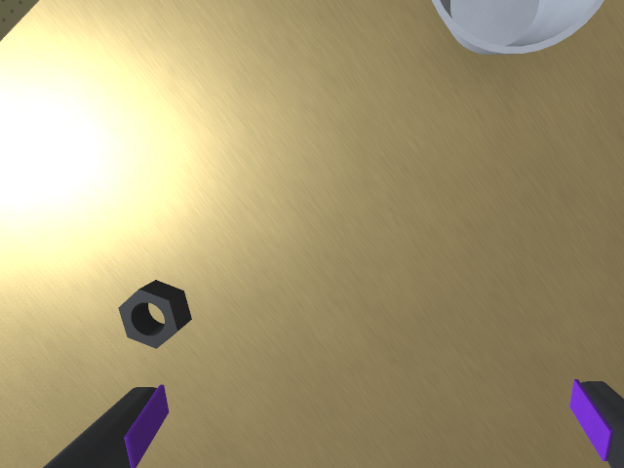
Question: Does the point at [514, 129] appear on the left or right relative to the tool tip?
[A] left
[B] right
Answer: [B] right

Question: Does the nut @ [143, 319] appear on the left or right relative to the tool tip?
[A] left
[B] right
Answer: [A] left

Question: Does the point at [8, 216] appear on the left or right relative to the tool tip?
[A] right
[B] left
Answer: [B] left

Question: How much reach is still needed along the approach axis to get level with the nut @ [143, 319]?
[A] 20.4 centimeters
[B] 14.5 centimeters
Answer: [A] 20.4 centimeters

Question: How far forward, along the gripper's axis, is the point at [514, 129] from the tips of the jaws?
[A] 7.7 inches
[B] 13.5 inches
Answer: [A] 7.7 inches

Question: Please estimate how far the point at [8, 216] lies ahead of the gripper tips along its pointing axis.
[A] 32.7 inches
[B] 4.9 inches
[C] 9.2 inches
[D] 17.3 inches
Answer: [C] 9.2 inches

